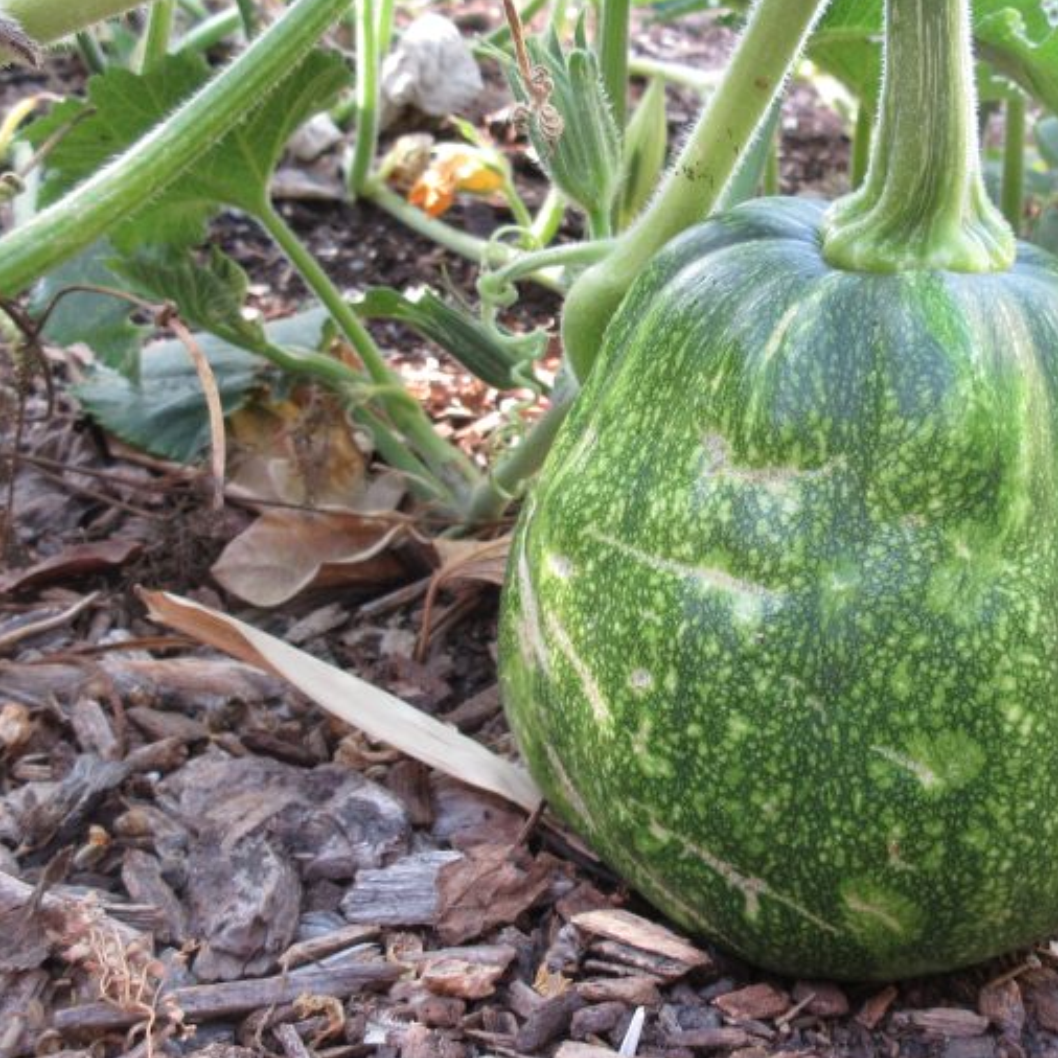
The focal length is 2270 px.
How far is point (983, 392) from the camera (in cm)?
53.4
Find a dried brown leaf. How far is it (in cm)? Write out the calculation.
Position in the image: (350, 701)
Endpoints: (141, 590), (538, 799)
Apparent size = sqrt((538 - 141)**2 + (799 - 590)**2) = 449 px
Actual size ~ 12.3 cm
Depth = focal length * actual size / apparent size = 2270 * 12.3 / 449 = 62.2 cm
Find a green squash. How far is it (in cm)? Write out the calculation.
Position in the image: (854, 607)
Endpoints: (751, 201), (950, 967)
Apparent size = sqrt((950 - 751)**2 + (967 - 201)**2) = 791 px
Actual size ~ 18.6 cm
Depth = focal length * actual size / apparent size = 2270 * 18.6 / 791 = 53.4 cm
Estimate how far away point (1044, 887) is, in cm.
53.4
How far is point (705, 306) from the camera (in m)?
0.56
